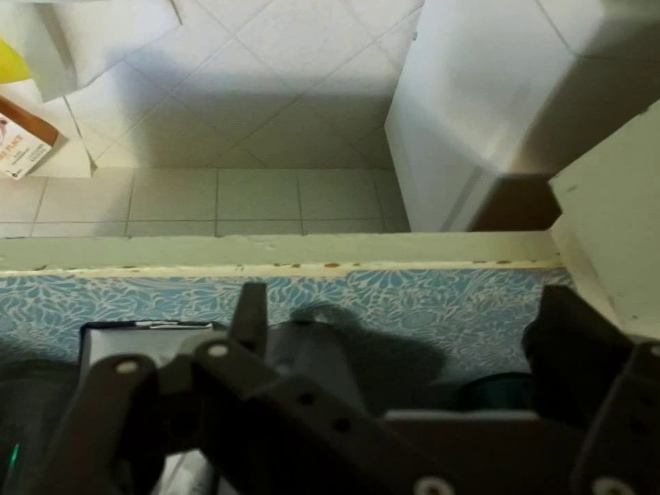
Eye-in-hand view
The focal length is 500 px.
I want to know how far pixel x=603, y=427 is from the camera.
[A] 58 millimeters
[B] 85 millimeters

[B]

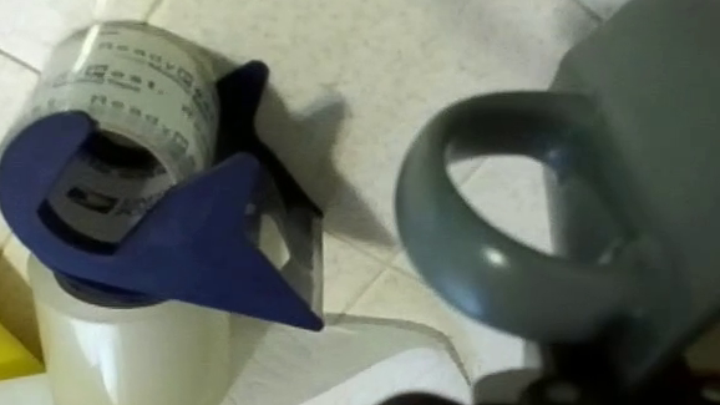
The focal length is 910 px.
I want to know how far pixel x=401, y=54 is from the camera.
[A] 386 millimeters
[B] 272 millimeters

[B]

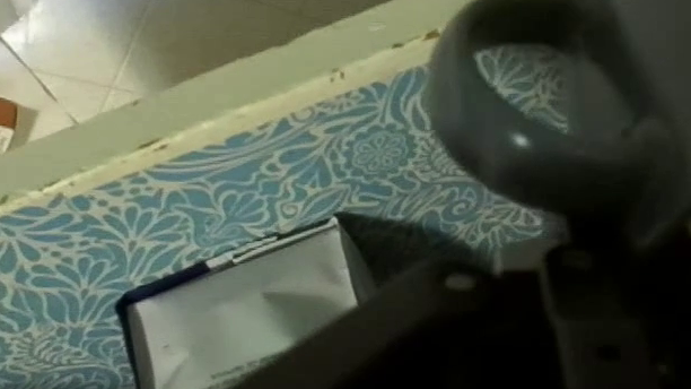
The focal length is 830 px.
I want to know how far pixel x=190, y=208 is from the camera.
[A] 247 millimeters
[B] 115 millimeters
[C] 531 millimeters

[A]

